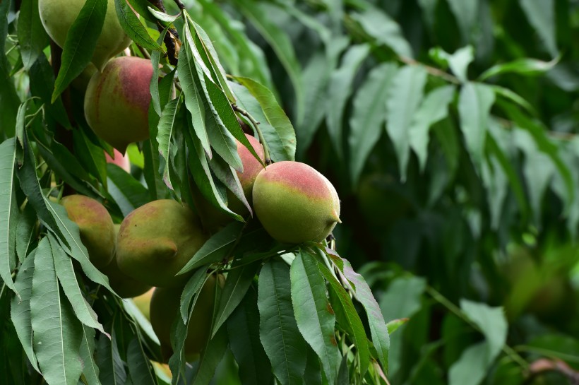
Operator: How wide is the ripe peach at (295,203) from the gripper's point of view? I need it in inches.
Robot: 2.4
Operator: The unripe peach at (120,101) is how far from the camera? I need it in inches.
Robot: 35.7
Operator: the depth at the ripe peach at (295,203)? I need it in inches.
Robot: 33.4
